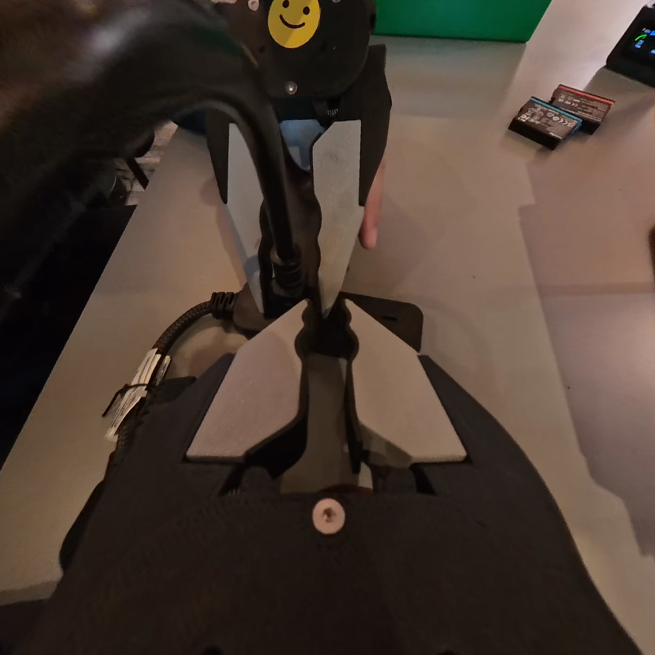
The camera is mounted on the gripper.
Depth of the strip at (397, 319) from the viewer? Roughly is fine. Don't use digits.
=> One hundred seventy-one millimetres
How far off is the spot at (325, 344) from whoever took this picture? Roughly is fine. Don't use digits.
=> One hundred seventy-nine millimetres
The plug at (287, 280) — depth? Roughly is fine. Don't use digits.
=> One hundred thirty-eight millimetres
